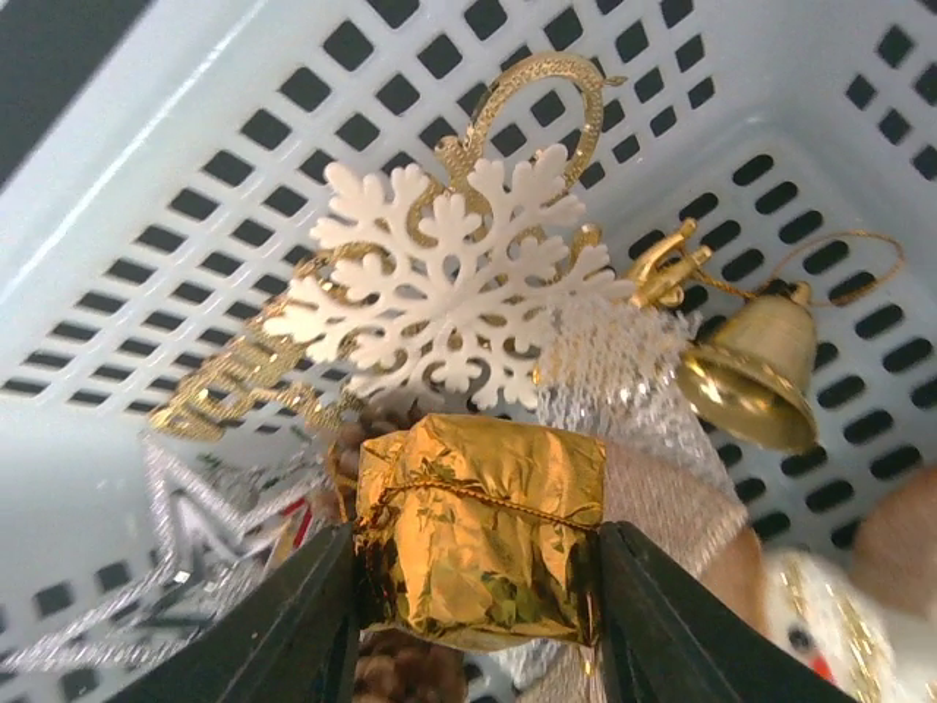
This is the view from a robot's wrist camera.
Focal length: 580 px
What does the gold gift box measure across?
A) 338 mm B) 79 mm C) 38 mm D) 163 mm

C) 38 mm

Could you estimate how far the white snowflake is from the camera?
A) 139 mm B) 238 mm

A) 139 mm

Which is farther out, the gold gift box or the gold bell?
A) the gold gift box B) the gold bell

B) the gold bell

